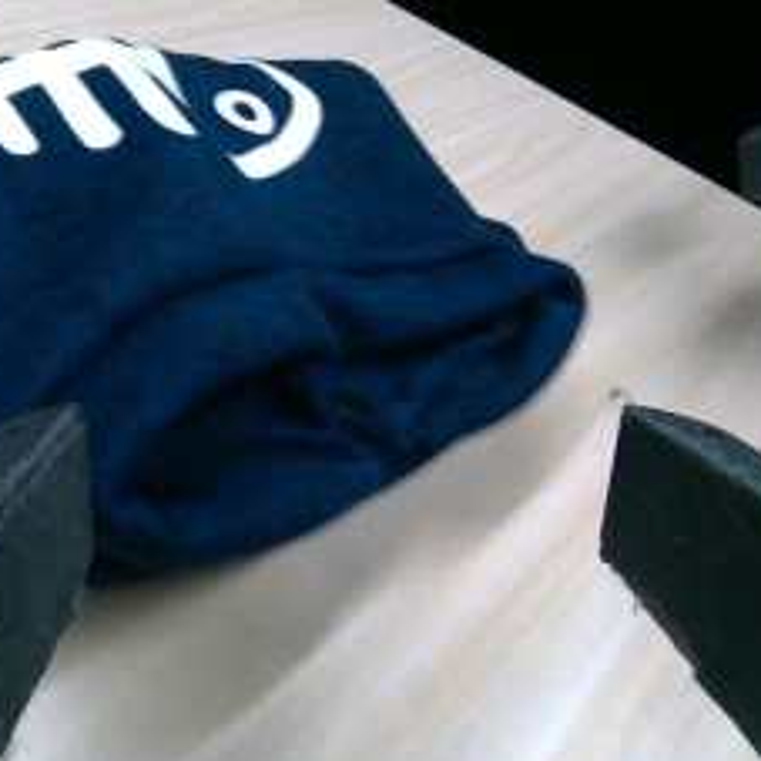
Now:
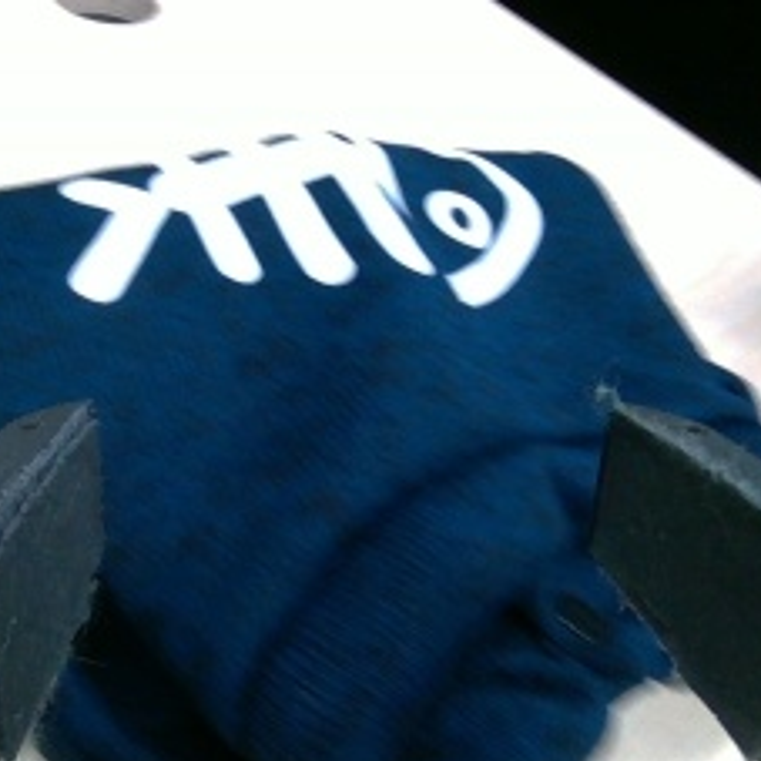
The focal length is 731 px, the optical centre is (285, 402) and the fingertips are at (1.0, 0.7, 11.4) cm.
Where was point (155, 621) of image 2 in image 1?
out of view
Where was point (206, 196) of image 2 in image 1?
out of view
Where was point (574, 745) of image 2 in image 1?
[336, 488]
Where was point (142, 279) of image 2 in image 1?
out of view
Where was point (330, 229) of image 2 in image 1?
[100, 106]
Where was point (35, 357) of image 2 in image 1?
out of view
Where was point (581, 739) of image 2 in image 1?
[343, 483]
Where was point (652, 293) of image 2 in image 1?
[426, 162]
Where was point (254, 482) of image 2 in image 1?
[28, 295]
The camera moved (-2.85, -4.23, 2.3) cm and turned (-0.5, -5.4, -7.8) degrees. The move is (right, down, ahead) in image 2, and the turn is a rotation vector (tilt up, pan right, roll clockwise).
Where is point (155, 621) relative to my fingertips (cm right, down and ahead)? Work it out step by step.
In image 1: out of view, so can't triangulate
Depth by eye: about 11.6 cm
Right of the camera = (x - centre x) * depth / focal length = (155 - 285) * 11.6 / 731 = -2.1 cm
Down from the camera = (y - centre y) * depth / focal length = (621 - 402) * 11.6 / 731 = 3.5 cm
From the fingertips = (right, down, depth) - fingertips = (-2.1, 3.5, 11.6) - (1.0, 0.7, 11.4) = (-3.1, 2.8, 0.2) cm
Between the fingers? no
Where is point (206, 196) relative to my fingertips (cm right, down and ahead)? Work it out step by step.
In image 1: out of view, so can't triangulate
Depth by eye: about 17.0 cm
Right of the camera = (x - centre x) * depth / focal length = (206 - 285) * 17.0 / 731 = -1.8 cm
Down from the camera = (y - centre y) * depth / focal length = (196 - 402) * 17.0 / 731 = -4.8 cm
From the fingertips = (right, down, depth) - fingertips = (-1.8, -4.8, 17.0) - (1.0, 0.7, 11.4) = (-2.8, -5.5, 5.6) cm
Between the fingers? no
